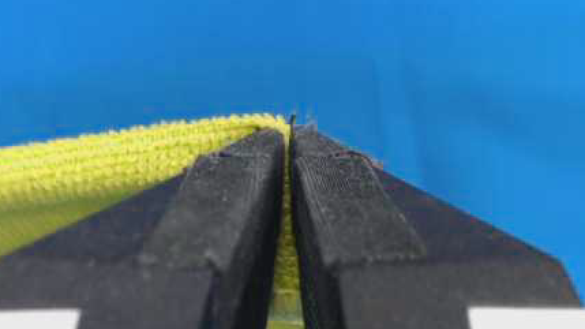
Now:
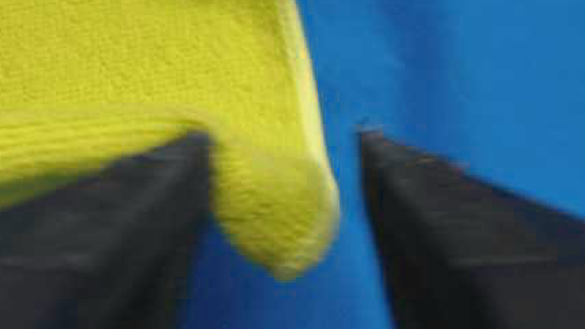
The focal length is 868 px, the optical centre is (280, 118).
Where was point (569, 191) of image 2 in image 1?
out of view
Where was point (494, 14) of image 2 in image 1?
out of view
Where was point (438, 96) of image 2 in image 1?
out of view
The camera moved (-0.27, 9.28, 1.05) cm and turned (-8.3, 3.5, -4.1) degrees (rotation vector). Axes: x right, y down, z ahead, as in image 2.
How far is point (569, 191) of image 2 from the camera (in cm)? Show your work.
Same point in image 1: out of view, so can't triangulate
Depth ≈ 20.0 cm
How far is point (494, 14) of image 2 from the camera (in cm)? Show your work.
Same point in image 1: out of view, so can't triangulate
Depth ≈ 21.5 cm
